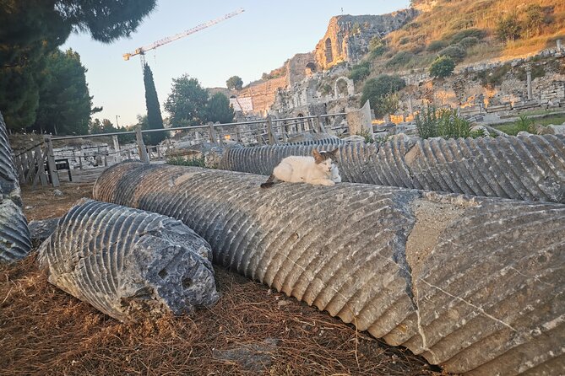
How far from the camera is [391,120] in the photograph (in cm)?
2706

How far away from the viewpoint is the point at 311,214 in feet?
7.75

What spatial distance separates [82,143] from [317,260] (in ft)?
103

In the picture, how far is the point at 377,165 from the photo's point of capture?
12.6ft

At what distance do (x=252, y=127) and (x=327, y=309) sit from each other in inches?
1311

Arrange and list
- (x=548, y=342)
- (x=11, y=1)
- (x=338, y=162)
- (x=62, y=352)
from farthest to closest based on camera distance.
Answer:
(x=11, y=1), (x=338, y=162), (x=62, y=352), (x=548, y=342)

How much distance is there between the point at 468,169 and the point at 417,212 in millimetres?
1335

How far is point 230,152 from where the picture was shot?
7.70 m

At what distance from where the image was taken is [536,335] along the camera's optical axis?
1.30m

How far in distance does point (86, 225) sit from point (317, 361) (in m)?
2.10

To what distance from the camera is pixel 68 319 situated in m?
2.36

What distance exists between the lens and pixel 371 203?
2160mm

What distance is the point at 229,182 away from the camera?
11.1ft

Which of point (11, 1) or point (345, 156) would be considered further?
point (11, 1)

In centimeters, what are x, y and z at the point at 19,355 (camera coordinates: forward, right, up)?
(199, -154, -98)

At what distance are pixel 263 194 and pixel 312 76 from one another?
48.2m

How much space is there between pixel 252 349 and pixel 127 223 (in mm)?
1361

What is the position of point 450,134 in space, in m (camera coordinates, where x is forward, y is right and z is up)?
(8.12, 4.01, 1.28)

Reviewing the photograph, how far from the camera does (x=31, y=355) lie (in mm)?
1980

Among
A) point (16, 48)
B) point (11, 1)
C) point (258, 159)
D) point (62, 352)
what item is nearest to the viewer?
point (62, 352)

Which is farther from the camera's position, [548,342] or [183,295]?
[183,295]

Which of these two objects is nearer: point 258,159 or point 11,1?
point 258,159

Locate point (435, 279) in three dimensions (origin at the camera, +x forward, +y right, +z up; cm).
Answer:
(161, 72, -43)
